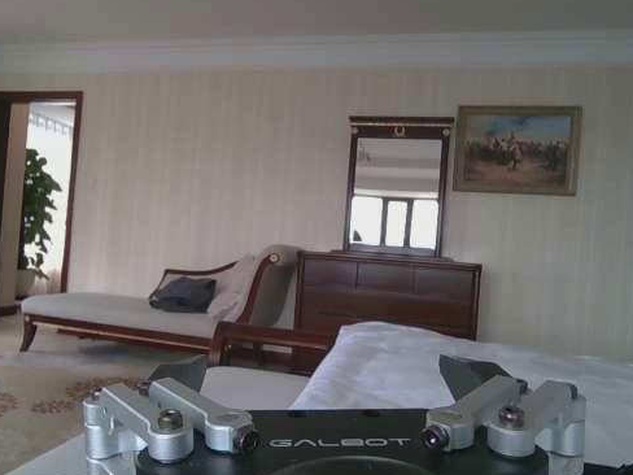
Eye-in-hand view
In the actual world, the surface at (170, 186) is how far from the surface at (190, 287)?
About 3.4 ft
Is it the case that the surface at (190, 287) lies farther from the camera than the surface at (319, 340)?
Yes
I want to know how far the surface at (266, 64) is from the camera.
About 13.1 ft
Is it the case that the surface at (605, 174) lies farther from the camera than the surface at (61, 47)?
No
How far does the camera sit from the surface at (378, 335)?
About 5.3 ft
If you measured straight from the surface at (605, 174) to the surface at (378, 335) with a ruler, what would you get?
About 8.8 ft
Give me the depth of the surface at (170, 186).
About 13.5 ft
